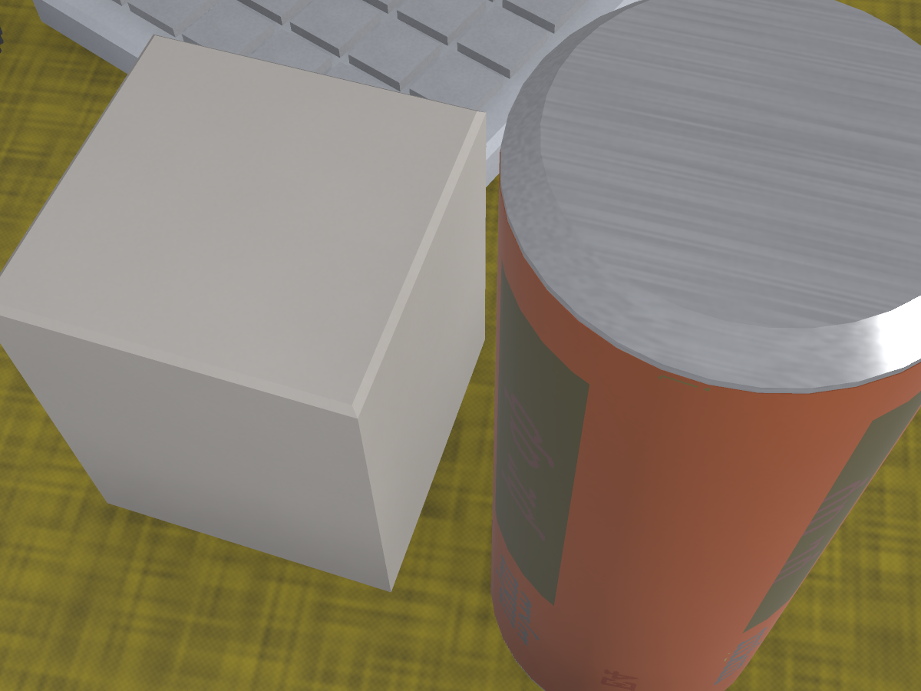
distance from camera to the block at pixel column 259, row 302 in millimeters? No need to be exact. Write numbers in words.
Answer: One hundred seventy-nine millimetres
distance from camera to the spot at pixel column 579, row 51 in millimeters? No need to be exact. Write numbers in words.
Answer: One hundred twenty-five millimetres
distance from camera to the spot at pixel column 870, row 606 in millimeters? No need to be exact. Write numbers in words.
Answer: Two hundred thirty-one millimetres
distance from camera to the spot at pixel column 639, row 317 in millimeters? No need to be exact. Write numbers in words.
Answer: One hundred ten millimetres
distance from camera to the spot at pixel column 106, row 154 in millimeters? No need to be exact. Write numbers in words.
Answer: One hundred ninety-four millimetres
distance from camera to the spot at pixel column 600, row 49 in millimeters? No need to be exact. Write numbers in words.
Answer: One hundred twenty-five millimetres
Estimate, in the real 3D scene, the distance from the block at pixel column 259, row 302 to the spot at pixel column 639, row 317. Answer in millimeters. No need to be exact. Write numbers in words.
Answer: Eighty-four millimetres
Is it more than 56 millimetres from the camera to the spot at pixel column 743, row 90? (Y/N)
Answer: Y
